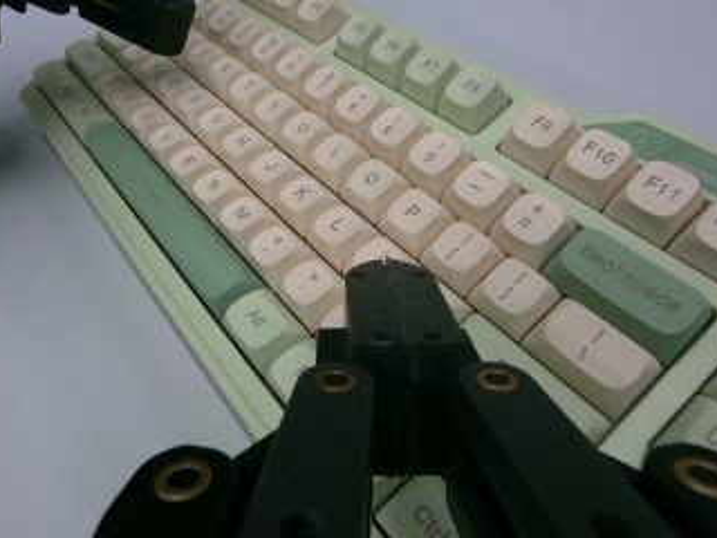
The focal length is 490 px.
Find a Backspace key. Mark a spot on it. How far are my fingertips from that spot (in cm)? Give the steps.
Where the fingertips would meet: at (380, 297), depth ≈ 11.2 cm
Backspace key: at (632, 294), depth ≈ 11.8 cm
Forward = object depth − fingertip depth = 11.8 − 11.2 = 0.6 cm
Right of the fingertips ≈ 6.2 cm
Down from the fingertips ≈ 0.0 cm
Straight-line distance = √(forward² + right² + down²) = √(0.6² + 6.2² + 0.0²) = 6.2 cm
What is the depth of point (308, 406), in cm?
6.3
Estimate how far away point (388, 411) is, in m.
0.075
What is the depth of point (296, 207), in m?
0.158
